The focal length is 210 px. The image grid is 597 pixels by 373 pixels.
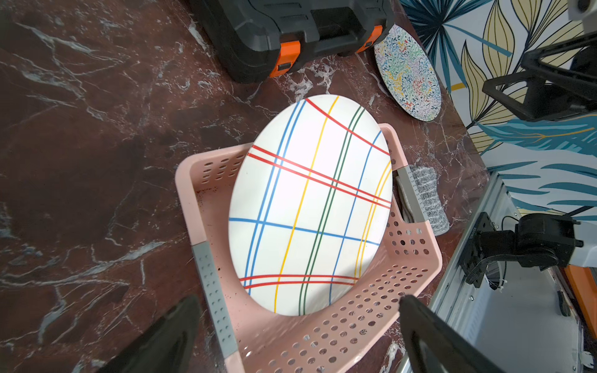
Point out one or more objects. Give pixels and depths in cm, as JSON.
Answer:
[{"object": "speckled plate", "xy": [408, 72], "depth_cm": 54.0}]

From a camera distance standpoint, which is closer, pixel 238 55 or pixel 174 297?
pixel 174 297

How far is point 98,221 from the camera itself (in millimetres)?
197

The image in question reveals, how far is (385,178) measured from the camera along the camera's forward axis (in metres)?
0.318

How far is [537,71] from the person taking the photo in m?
0.233

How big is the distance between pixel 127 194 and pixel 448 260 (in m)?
0.566

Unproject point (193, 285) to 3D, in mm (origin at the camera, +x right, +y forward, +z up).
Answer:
(-111, 221, -99)

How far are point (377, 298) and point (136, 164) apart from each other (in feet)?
1.051

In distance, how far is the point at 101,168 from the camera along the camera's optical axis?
20.7 cm

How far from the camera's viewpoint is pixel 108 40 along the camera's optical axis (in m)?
0.235

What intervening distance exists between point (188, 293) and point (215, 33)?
286 mm

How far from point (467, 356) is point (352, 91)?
1.410ft

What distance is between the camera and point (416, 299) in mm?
87

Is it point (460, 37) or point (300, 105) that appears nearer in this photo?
point (300, 105)

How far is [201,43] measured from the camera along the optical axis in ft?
0.947

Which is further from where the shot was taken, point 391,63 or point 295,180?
point 391,63

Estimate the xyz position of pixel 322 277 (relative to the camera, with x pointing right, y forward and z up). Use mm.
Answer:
(33, 283, -116)

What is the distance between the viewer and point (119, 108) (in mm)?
226
